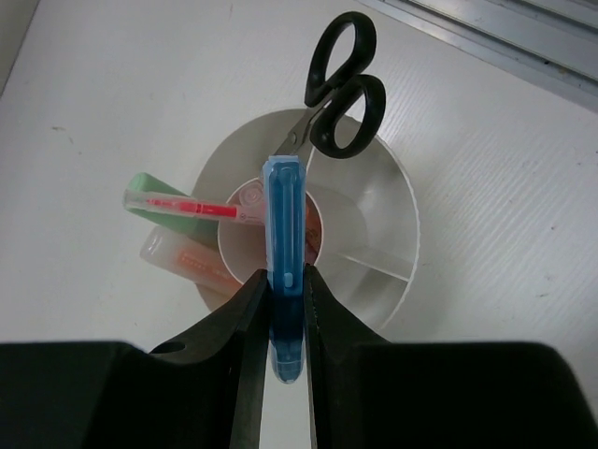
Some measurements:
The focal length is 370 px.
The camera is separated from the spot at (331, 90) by 7.1 in.
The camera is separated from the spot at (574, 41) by 10.1 in.
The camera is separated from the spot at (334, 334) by 3.2 in.
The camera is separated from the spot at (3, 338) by 18.3 in.
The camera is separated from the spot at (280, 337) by 5.1 in.
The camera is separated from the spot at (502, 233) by 10.1 in.
